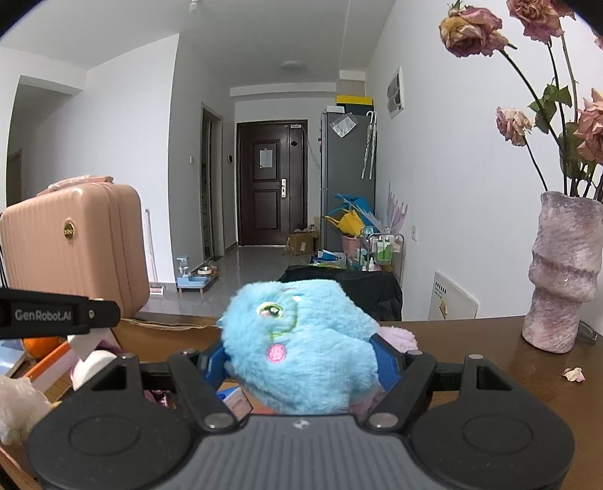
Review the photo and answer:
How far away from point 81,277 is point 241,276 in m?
2.934

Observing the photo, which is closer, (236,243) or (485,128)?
(485,128)

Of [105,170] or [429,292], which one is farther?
[105,170]

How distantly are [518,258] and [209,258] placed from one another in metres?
3.450

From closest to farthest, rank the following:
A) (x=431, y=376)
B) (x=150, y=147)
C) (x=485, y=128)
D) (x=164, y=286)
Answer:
(x=431, y=376), (x=485, y=128), (x=150, y=147), (x=164, y=286)

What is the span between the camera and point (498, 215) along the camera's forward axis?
753 mm

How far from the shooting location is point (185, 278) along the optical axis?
8.672 feet

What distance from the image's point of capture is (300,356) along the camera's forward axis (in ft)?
0.358

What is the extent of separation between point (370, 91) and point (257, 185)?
241.4 centimetres

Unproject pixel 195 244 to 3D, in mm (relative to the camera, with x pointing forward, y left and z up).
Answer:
(3078, 1235, 323)

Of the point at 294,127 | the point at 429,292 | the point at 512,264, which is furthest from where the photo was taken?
the point at 294,127

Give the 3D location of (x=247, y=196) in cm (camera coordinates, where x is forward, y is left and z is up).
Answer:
(444.2, 91.2, 125.2)

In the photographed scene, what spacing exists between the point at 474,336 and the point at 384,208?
2.121 meters

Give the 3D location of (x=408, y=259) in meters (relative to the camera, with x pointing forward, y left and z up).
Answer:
(1.704, -0.677, 0.085)

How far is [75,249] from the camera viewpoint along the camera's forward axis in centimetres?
28.5

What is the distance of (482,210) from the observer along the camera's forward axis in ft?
2.806

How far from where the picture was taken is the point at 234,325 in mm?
120

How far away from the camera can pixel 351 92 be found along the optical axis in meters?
2.942

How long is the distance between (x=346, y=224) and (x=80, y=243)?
89.63 inches

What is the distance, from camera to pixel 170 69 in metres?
1.950

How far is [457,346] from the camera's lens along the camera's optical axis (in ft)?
1.137

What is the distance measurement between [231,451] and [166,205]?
271.4 cm

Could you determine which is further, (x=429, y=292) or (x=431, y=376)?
(x=429, y=292)
